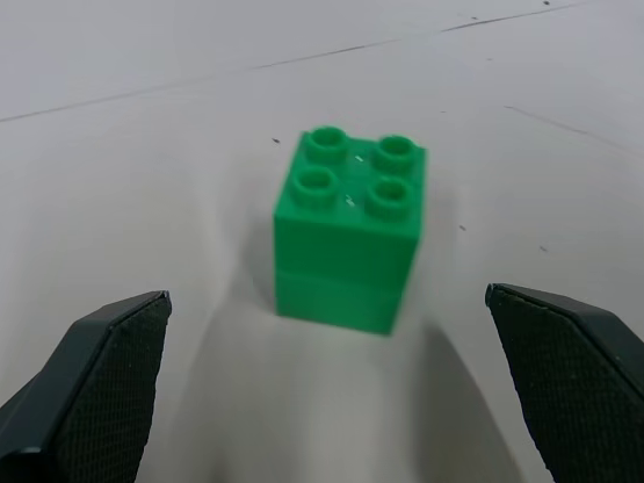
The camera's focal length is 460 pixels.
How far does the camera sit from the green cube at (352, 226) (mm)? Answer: 96mm
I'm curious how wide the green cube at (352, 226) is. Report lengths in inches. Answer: 1.2in
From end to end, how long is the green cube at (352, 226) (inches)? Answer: 1.8in
